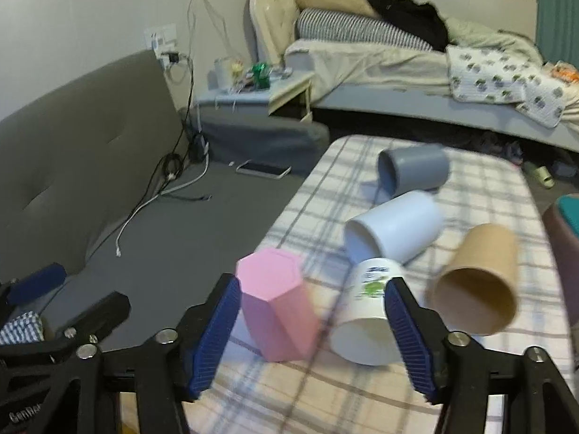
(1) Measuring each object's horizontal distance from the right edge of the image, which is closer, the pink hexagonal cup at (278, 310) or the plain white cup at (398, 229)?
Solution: the plain white cup
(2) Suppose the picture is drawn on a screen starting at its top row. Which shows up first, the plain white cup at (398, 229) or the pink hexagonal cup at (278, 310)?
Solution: the plain white cup
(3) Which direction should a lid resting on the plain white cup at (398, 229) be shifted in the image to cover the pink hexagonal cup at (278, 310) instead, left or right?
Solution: left
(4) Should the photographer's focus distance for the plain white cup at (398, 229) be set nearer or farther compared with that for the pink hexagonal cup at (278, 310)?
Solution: farther
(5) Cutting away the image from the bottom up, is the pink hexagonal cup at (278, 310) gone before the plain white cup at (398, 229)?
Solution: yes
